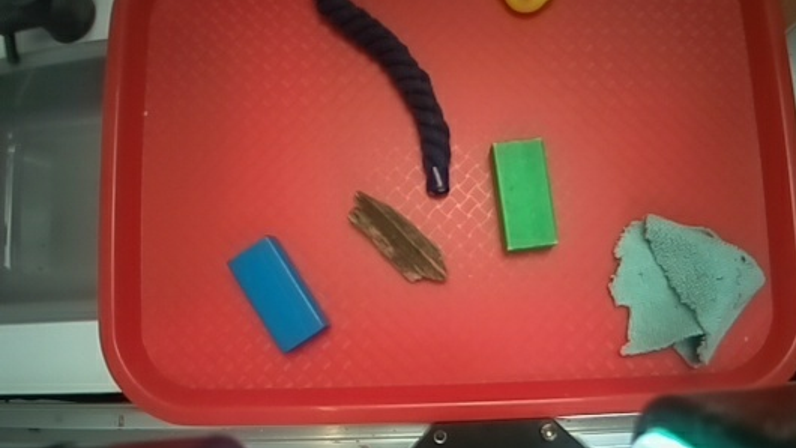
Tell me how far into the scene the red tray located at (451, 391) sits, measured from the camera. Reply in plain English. Depth: 0.282 meters.
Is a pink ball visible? no
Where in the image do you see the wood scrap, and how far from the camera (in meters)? (398, 239), 0.288 meters
